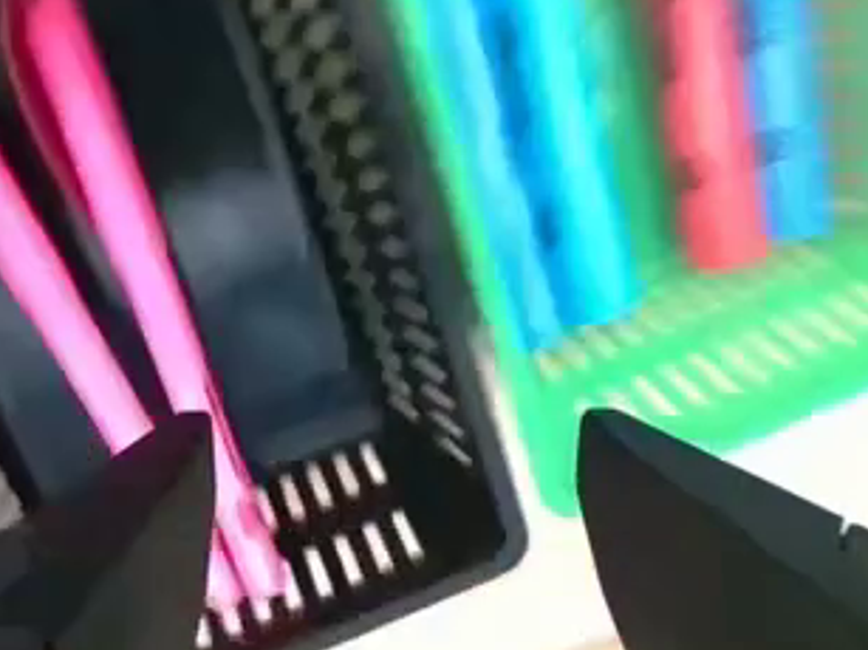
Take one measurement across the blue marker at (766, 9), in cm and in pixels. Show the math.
Physical size ≈ 1.5 cm
Endpoints: (739, 14), (806, 4)
Size in pixels = √((806 − 739)² + (14 − 4)²) = 68 px
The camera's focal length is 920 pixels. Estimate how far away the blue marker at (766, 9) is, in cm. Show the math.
Distance from the camera = focal length × physical size / size in pixels = 920 × 1.5 / 68 = 20.3 cm
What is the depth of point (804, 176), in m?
0.213
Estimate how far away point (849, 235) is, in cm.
21.4
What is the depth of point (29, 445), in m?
0.211
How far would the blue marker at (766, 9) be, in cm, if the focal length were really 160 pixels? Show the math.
Distance from the camera = focal length × physical size / size in pixels = 160 × 1.5 / 68 = 3.5 cm
